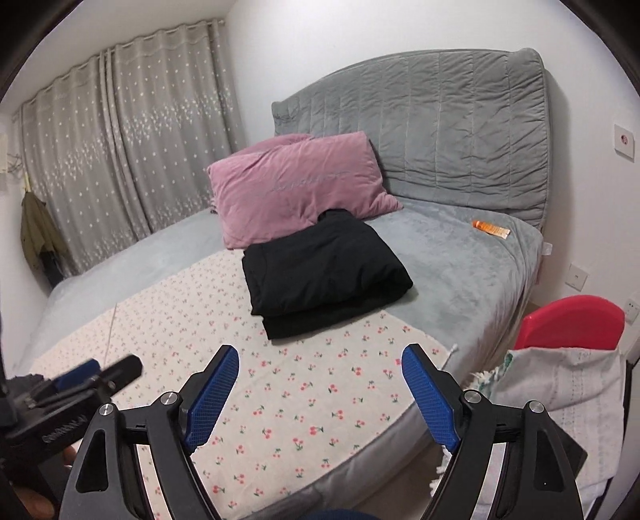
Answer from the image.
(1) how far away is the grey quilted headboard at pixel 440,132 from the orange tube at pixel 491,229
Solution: Just about 50.7cm.
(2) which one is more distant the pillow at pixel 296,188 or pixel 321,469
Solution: The more distant is the pillow at pixel 296,188.
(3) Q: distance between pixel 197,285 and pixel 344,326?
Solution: My estimate is 56.6cm.
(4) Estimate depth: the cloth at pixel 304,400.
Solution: I'd say 41.7cm.
